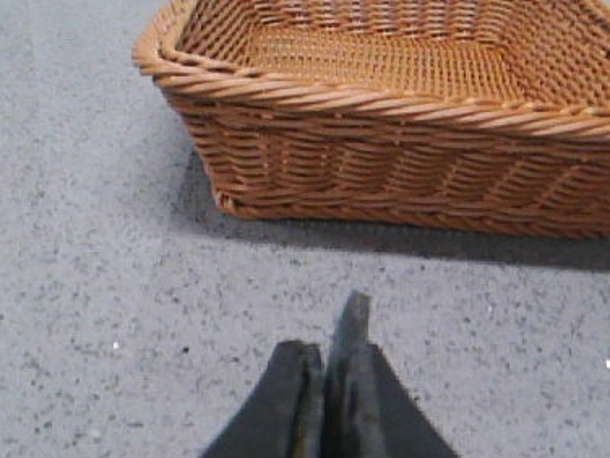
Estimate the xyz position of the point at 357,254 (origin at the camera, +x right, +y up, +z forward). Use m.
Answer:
(0.021, -0.010, 0.310)

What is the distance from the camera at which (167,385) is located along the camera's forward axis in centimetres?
23.1

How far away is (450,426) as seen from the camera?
0.226m

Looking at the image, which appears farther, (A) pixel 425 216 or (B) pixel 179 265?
(A) pixel 425 216

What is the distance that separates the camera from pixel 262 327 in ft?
0.857

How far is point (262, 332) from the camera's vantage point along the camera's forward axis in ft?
0.848

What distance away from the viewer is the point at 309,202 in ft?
1.041

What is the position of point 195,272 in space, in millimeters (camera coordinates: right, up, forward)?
(-39, -15, 288)

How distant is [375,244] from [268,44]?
253 mm

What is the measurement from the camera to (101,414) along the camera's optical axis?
0.719ft

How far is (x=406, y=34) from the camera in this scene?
0.578m

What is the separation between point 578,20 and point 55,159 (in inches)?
12.27

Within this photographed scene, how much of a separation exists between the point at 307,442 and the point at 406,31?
516 millimetres

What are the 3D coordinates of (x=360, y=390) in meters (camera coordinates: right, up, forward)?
(0.007, -0.020, 0.100)

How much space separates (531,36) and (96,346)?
388mm

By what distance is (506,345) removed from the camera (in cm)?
26.5

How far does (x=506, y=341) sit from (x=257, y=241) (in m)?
0.103

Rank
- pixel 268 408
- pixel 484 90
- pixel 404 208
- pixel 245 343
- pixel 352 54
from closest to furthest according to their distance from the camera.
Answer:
pixel 268 408 < pixel 245 343 < pixel 404 208 < pixel 484 90 < pixel 352 54

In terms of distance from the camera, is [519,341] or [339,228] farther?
[339,228]

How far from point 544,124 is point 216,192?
0.437ft

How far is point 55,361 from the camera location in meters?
0.237

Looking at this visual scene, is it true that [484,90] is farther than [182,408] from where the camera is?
Yes

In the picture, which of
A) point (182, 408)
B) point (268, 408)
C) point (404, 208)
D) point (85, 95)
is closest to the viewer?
point (268, 408)
